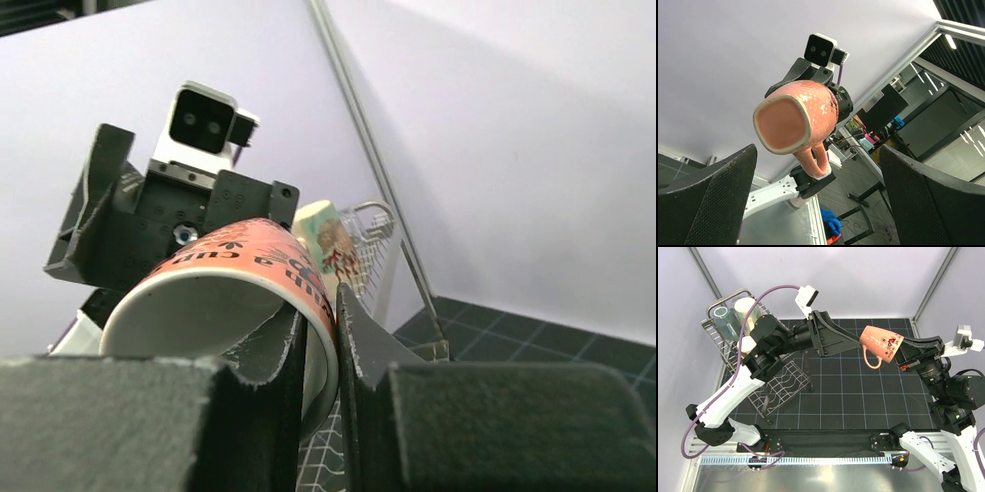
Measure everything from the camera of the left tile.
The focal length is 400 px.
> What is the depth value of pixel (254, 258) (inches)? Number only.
4.5
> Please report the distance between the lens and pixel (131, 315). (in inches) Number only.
4.8
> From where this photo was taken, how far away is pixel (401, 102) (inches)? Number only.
36.1
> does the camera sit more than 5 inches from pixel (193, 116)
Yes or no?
Yes
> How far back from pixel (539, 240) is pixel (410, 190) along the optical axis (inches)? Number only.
9.2
